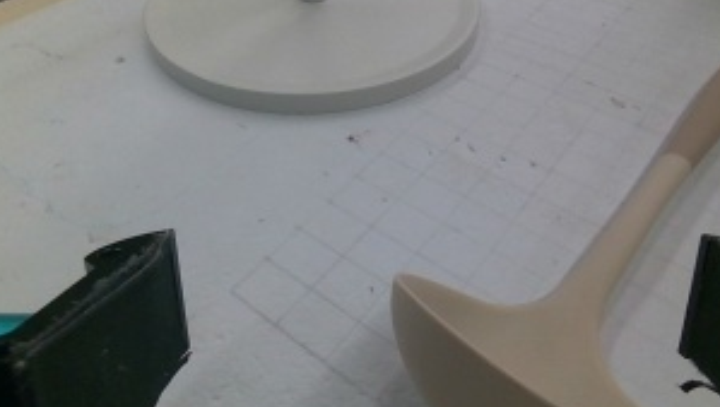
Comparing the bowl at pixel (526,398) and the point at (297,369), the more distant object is the point at (297,369).
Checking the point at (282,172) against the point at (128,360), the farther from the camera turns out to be the point at (282,172).
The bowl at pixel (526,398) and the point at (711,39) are 329 mm apart.
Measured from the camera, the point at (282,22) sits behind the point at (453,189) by 80 mm.
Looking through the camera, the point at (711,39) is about 323 mm away.
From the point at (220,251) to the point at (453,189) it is 106 mm.
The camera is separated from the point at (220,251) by 216 mm.
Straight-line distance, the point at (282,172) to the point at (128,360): 177 mm.
